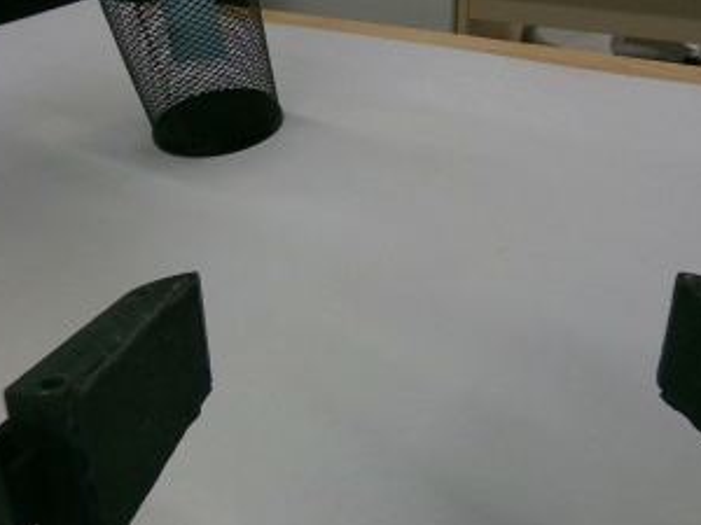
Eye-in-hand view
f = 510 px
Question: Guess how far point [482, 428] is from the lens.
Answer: 15.9 cm or so.

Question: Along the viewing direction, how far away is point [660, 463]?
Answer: 14.4 cm or so.

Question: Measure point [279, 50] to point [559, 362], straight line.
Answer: Roughly 36.6 cm.

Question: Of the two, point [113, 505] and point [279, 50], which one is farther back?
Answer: It's point [279, 50].

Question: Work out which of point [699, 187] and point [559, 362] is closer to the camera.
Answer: The closer one is point [559, 362].

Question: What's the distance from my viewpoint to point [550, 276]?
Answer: 20.7 cm.

